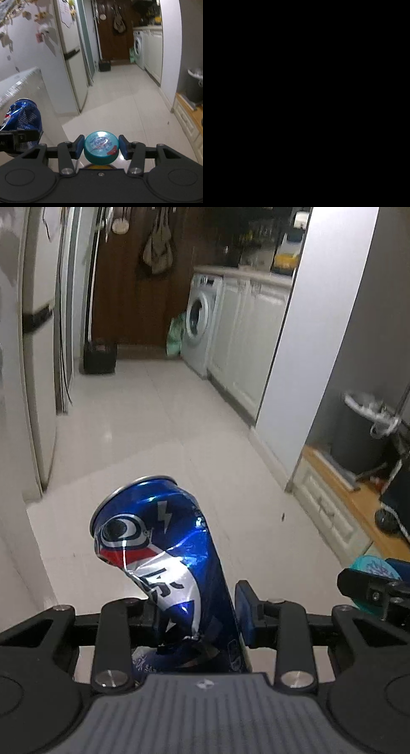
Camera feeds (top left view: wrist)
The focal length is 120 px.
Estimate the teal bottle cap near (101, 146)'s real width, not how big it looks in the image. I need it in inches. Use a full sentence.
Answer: The breadth of the teal bottle cap near (101, 146) is about 1.5 inches.
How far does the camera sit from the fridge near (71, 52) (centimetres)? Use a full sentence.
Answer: The distance from the camera to the fridge near (71, 52) is 109.8 centimetres.
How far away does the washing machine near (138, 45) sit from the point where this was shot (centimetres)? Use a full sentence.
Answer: The camera is separated from the washing machine near (138, 45) by 206.4 centimetres.
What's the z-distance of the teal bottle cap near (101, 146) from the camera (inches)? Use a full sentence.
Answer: In this image, the depth of the teal bottle cap near (101, 146) is roughly 4.7 inches.
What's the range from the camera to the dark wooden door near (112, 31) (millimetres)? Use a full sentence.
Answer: The camera sees the dark wooden door near (112, 31) at a depth of 2472 millimetres.
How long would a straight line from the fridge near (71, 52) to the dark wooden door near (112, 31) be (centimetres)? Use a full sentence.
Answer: Between the fridge near (71, 52) and the dark wooden door near (112, 31), the distance is 200.6 centimetres.
